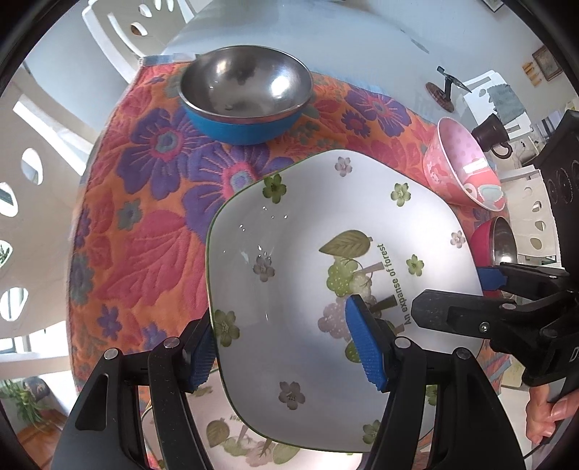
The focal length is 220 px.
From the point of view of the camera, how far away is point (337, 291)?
0.164 m

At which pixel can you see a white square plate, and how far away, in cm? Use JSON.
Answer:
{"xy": [308, 253], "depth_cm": 16.9}

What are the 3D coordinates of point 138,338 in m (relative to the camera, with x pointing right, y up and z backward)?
(-0.132, -0.086, -0.151)

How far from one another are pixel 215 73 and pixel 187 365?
241mm

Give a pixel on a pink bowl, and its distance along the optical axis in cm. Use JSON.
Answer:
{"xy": [463, 170], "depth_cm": 26.8}

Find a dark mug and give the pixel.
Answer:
[492, 137]

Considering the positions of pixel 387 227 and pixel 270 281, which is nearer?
pixel 270 281

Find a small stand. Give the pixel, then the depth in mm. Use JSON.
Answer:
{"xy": [445, 90], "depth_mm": 345}

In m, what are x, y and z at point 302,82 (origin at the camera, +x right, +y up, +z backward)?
(0.014, 0.151, -0.172)

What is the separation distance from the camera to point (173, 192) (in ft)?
0.594

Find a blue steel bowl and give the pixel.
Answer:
(246, 94)

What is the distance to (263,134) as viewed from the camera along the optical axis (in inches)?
6.71

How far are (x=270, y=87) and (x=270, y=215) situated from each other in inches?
5.66

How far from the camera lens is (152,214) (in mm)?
173

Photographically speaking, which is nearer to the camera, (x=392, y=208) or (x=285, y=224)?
(x=285, y=224)

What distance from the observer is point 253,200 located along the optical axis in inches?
5.80

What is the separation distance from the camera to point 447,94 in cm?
34.5

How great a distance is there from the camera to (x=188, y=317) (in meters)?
0.167

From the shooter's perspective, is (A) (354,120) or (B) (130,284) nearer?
(B) (130,284)

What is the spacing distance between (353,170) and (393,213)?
0.056m

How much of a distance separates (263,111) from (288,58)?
0.068 m

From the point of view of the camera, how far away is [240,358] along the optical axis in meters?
0.108

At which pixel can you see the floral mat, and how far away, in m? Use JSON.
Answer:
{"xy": [145, 224], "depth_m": 0.170}
